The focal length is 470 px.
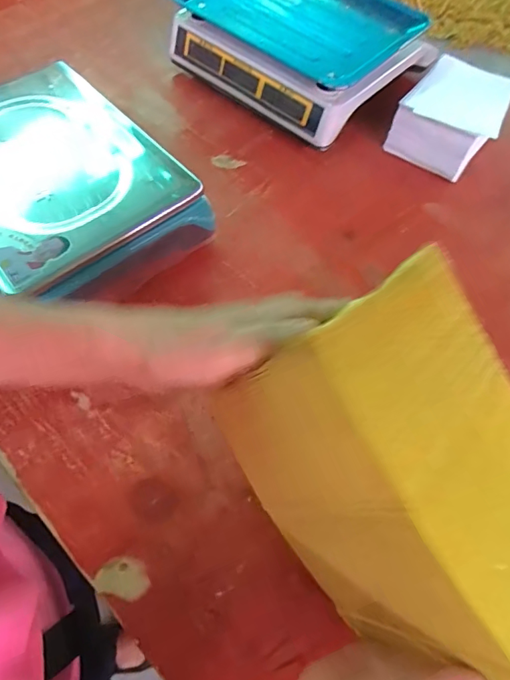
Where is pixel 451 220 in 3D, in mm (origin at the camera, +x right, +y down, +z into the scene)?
(263, -163, 632)

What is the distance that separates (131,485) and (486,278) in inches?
18.67

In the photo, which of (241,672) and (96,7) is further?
(96,7)

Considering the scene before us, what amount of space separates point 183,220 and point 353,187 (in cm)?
27.3

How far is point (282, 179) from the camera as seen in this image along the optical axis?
637mm

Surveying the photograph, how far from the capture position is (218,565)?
0.414 metres

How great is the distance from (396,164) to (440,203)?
0.090 m

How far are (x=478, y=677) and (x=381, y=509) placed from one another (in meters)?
0.121

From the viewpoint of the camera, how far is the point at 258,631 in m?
0.392

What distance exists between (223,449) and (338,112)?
0.468 meters

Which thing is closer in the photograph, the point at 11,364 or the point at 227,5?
the point at 11,364

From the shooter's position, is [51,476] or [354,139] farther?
[354,139]

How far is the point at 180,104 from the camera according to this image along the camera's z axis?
0.713 metres

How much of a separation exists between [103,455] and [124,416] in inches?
1.63

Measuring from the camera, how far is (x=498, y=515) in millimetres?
261

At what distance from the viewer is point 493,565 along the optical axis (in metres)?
0.254

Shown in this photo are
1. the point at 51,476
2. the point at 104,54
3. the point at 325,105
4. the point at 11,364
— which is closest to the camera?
the point at 11,364

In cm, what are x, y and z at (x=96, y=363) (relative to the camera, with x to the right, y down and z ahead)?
(-10.3, 1.4, 29.5)

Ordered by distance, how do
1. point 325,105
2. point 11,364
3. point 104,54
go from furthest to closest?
1. point 104,54
2. point 325,105
3. point 11,364

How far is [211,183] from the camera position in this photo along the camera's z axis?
613 mm

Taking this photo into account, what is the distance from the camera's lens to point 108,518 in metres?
0.421

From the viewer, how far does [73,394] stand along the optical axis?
0.470 meters

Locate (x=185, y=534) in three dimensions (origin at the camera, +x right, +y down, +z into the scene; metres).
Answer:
(-0.063, 0.171, 0.423)
